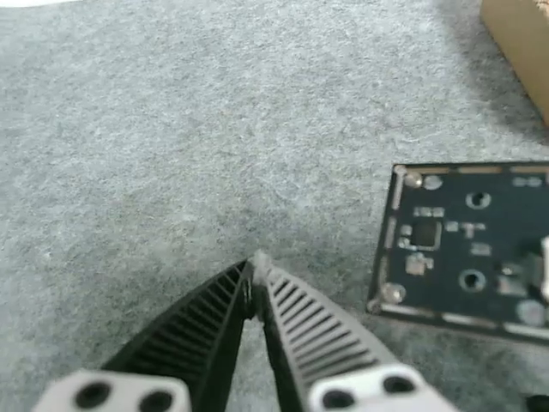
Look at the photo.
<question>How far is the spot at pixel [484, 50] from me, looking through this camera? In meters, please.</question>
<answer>~0.28 m</answer>
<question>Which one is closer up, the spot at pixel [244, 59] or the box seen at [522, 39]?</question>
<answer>the box seen at [522, 39]</answer>
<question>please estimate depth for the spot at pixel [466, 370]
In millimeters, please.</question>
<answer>~168 mm</answer>
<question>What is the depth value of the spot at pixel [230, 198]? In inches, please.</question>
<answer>~10 in</answer>
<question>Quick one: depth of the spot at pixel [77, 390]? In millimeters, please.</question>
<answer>~72 mm</answer>
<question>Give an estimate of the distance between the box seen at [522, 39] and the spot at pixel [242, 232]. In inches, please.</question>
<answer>~8 in</answer>
